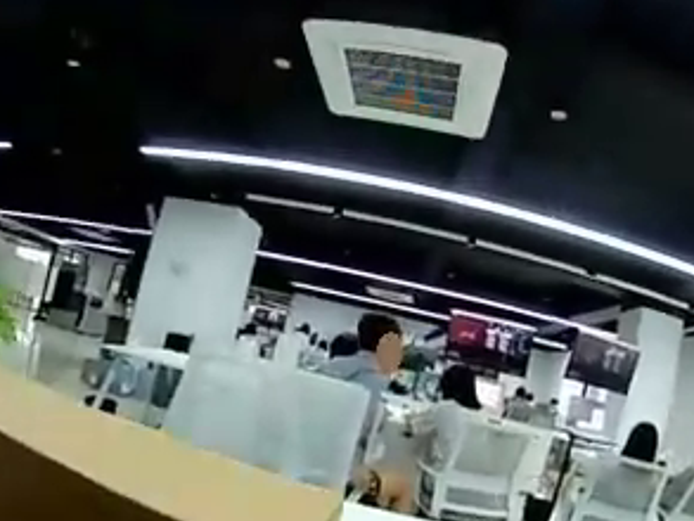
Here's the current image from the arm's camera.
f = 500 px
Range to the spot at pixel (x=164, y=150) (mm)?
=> 4121
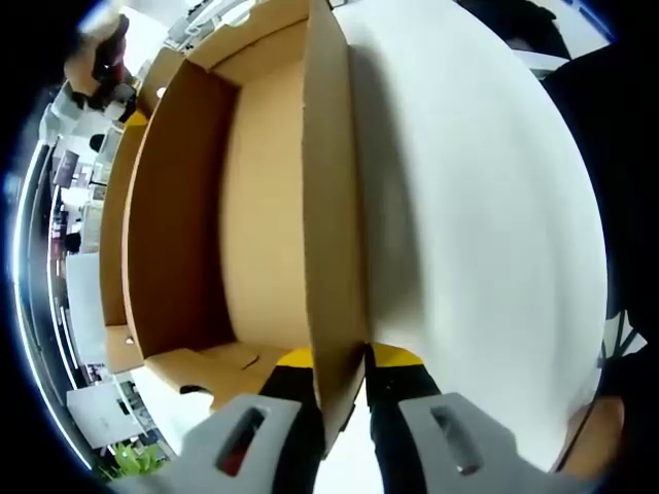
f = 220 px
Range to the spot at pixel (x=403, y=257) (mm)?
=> 136
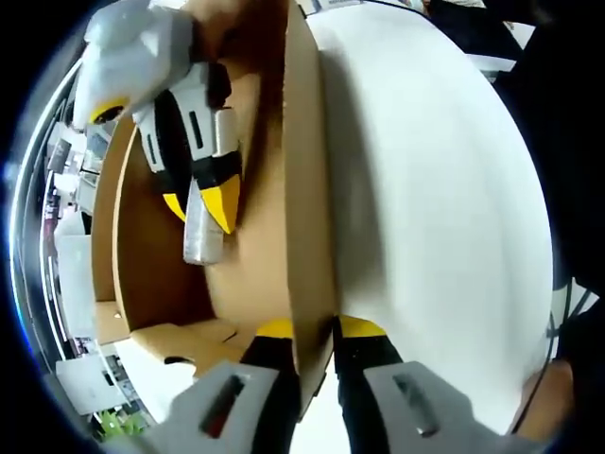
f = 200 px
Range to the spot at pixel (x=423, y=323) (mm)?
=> 121
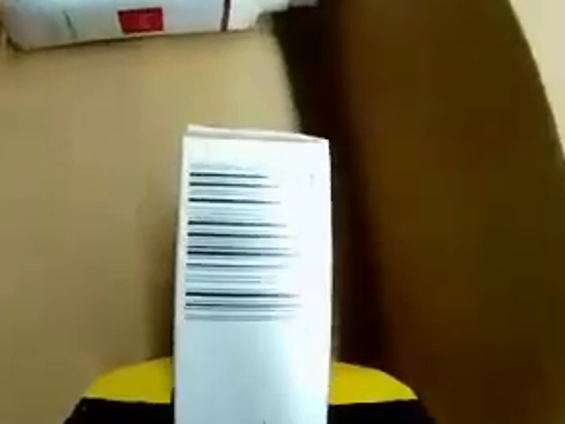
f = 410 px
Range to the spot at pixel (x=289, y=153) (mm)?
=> 77
